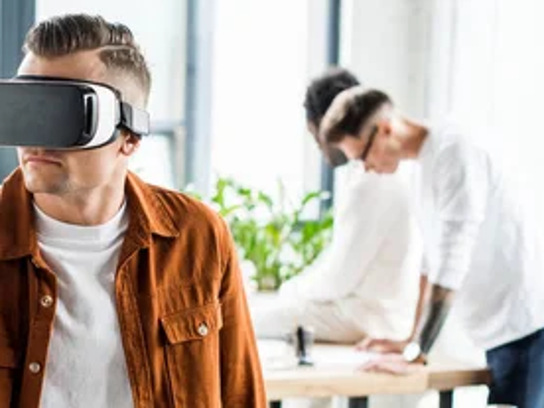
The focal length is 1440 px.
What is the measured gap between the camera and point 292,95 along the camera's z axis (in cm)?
481

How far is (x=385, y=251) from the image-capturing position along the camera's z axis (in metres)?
3.58

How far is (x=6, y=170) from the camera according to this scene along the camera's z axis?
14.2ft

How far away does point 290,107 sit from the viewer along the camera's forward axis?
15.8 feet

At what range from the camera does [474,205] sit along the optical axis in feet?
10.4

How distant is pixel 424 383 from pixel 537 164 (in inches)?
34.2

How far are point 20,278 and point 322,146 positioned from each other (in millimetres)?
1789

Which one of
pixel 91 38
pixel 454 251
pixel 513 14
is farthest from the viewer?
pixel 513 14

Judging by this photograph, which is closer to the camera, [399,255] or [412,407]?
[399,255]

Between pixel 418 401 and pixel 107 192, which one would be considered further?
pixel 418 401

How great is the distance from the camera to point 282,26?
4.76 m

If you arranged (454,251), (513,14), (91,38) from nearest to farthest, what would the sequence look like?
(91,38), (454,251), (513,14)

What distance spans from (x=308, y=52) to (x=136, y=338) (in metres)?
3.10

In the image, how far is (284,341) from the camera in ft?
11.7

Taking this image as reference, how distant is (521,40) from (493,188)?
2.79 ft

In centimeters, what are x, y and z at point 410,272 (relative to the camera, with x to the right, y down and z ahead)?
(34, 17, 361)

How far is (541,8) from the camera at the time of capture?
12.7 ft

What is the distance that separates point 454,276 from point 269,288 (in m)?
1.18

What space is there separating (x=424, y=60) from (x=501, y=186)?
1436mm

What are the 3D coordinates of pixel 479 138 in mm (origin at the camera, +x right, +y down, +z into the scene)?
(471, -148, 3330)

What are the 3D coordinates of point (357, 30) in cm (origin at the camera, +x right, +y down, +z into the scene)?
(27, -55, 463)

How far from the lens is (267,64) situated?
477cm

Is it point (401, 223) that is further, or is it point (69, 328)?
point (401, 223)
